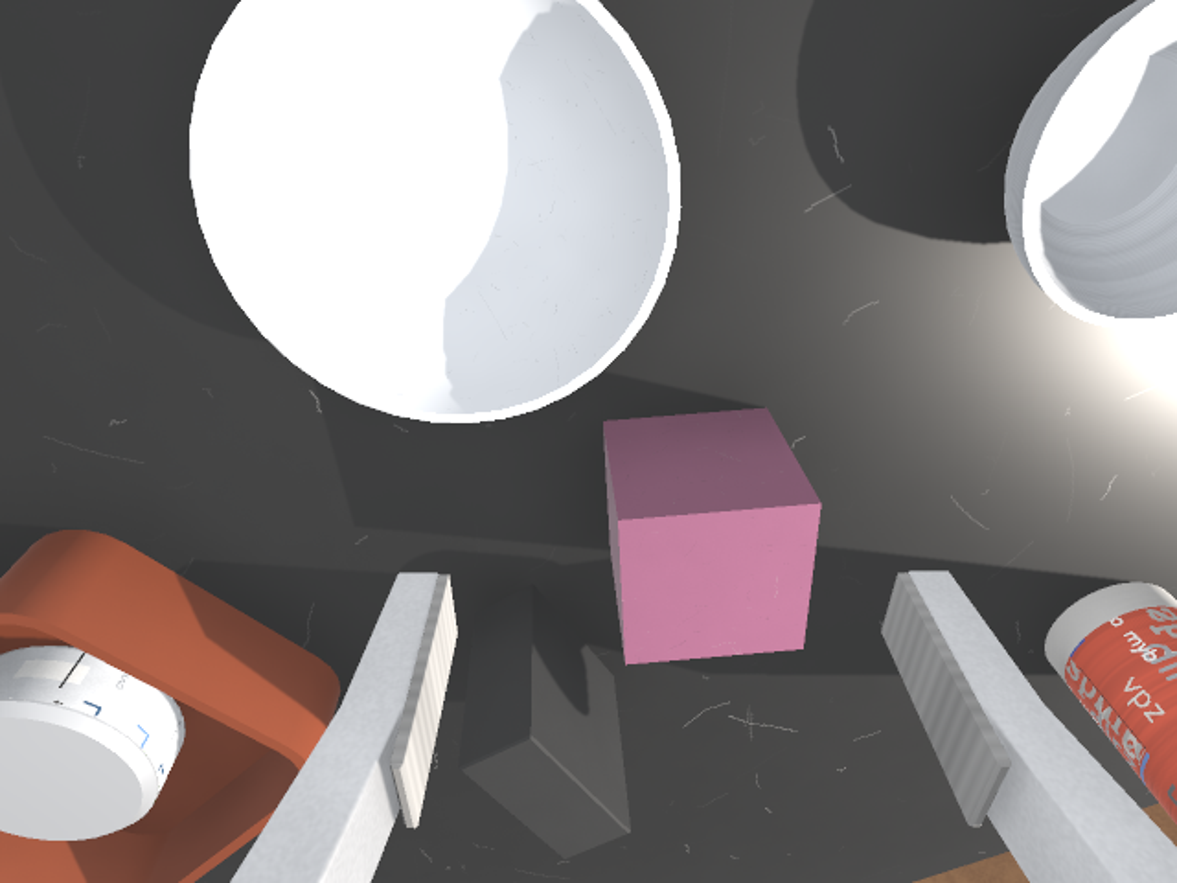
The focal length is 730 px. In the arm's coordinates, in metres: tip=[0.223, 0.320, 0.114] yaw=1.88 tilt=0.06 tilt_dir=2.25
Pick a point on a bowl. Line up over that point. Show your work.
Bowl: at (436, 194)
Going straight down, the gripper lands at: (608, 319)
Error right in the picture ≈ -0.052 m
Error up in the picture ≈ 0.042 m
Picture right, in the arm's axes = (cos(yaw), sin(yaw)) = (cos(1.88), sin(1.88)) = (-0.304, 0.953)
Picture up, in the arm's axes = (-sin(yaw), cos(yaw)) = (-0.953, -0.304)
Move = error right × picture right + error up × picture up = -0.052 × (-0.304, 0.953) + 0.042 × (-0.953, -0.304) = (-0.024, -0.062) m
New position = tip + move = (0.223, 0.320) + (-0.024, -0.062) = (0.199, 0.258) m
Length of the move = √((-0.024)² + (-0.062)²) = 0.066 m
Already lined up (within 0.02 m)? 0.066 ≥ 0.02, so no
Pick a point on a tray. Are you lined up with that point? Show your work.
Tray: at (188, 665)
Going straight down, the gripper lands at: (608, 319)
Error right in the picture ≈ -0.154 m
Error up in the picture ≈ -0.115 m
Picture right, in the arm's axes = (cos(yaw), sin(yaw)) = (cos(1.88), sin(1.88)) = (-0.304, 0.953)
Picture up, in the arm's axes = (-sin(yaw), cos(yaw)) = (-0.953, -0.304)
Move = error right × picture right + error up × picture up = -0.154 × (-0.304, 0.953) + (-0.115) × (-0.953, -0.304) = (0.156, -0.112) m
New position = tip + move = (0.223, 0.320) + (0.156, -0.112) = (0.379, 0.208) m
Length of the move = √(0.156² + (-0.112)²) = 0.192 m
Lined up (within 0.02 m)? 0.192 ≥ 0.02, so no
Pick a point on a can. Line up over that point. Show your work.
Can: at (79, 744)
Going straight down, the gripper lands at: (608, 319)
Error right in the picture ≈ -0.202 m
Error up in the picture ≈ -0.150 m
Picture right, in the arm's axes = (cos(yaw), sin(yaw)) = (cos(1.88), sin(1.88)) = (-0.304, 0.953)
Picture up, in the arm's axes = (-sin(yaw), cos(yaw)) = (-0.953, -0.304)
Move = error right × picture right + error up × picture up = -0.202 × (-0.304, 0.953) + (-0.150) × (-0.953, -0.304) = (0.204, -0.147) m
New position = tip + move = (0.223, 0.320) + (0.204, -0.147) = (0.427, 0.173) m
Length of the move = √(0.204² + (-0.147)²) = 0.251 m
Already lined up (within 0.02 m)? 0.251 ≥ 0.02, so no
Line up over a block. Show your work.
Block: at (708, 536)
Going straight down, the gripper lands at: (608, 319)
Error right in the picture ≈ 0.025 m
Error up in the picture ≈ -0.046 m
Picture right, in the arm's axes = (cos(yaw), sin(yaw)) = (cos(1.88), sin(1.88)) = (-0.304, 0.953)
Picture up, in the arm's axes = (-sin(yaw), cos(yaw)) = (-0.953, -0.304)
Move = error right × picture right + error up × picture up = 0.025 × (-0.304, 0.953) + (-0.046) × (-0.953, -0.304) = (0.036, 0.038) m
New position = tip + move = (0.223, 0.320) + (0.036, 0.038) = (0.259, 0.358) m
Length of the move = √(0.036² + 0.038²) = 0.052 m
Already lined up (within 0.02 m)? 0.052 ≥ 0.02, so no
